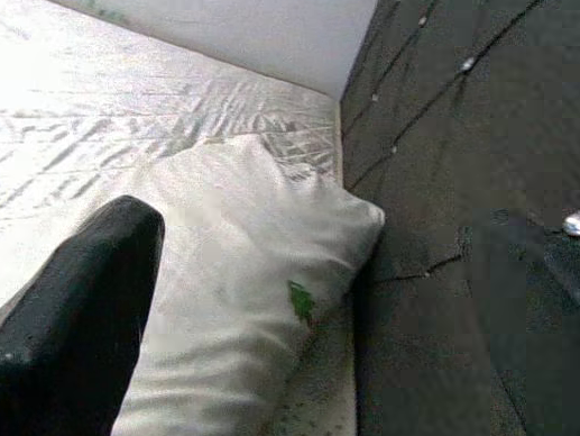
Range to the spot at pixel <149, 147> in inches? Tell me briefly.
Approximately 33.6 inches.

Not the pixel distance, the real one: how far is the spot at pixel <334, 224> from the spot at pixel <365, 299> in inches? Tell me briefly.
Approximately 4.8 inches.

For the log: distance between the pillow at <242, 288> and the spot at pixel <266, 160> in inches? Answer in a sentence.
I get 9.9 inches.

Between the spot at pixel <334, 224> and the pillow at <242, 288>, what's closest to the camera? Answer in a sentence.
The pillow at <242, 288> is nearer the lens.

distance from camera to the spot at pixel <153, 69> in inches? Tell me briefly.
Looks like 45.1 inches.

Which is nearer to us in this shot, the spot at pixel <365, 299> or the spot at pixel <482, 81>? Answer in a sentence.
I'd say the spot at pixel <482, 81>.

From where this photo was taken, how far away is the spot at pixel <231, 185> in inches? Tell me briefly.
Around 21.3 inches.

